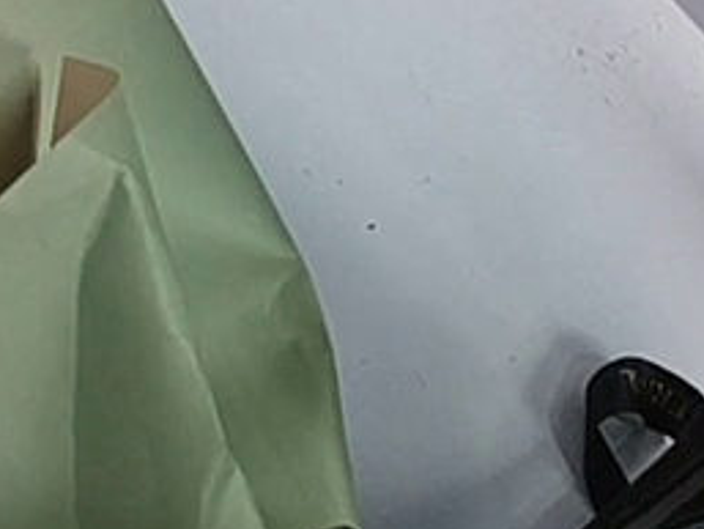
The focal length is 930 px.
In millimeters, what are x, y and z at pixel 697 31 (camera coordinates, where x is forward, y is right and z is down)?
(581, 228, -158)

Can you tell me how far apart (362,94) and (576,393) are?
0.477 feet

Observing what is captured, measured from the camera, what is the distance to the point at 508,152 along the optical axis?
40.2 cm

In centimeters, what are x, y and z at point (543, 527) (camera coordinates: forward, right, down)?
(30.6, 6.6, 8.9)

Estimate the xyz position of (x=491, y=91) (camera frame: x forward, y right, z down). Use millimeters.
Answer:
(420, 63, -79)

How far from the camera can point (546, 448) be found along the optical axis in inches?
12.80

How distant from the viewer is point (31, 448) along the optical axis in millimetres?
108

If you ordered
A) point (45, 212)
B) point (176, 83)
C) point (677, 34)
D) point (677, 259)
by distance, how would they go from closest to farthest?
point (45, 212), point (176, 83), point (677, 259), point (677, 34)

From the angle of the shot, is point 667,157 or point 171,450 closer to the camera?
point 171,450

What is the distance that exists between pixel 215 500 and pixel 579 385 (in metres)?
0.26

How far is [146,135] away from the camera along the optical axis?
16.1 cm

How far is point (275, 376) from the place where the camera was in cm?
17.9

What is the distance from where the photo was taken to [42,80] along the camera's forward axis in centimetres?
14.3

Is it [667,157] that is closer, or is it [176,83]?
[176,83]

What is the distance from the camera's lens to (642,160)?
457mm

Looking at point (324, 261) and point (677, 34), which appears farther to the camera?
point (677, 34)

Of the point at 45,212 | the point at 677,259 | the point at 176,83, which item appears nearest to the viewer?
the point at 45,212

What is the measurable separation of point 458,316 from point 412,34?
14.5 centimetres

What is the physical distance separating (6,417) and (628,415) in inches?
11.45

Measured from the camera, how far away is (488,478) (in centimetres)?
30.6

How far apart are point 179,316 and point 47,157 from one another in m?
0.03

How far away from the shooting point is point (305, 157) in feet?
1.11

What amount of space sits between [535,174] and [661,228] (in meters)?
0.08
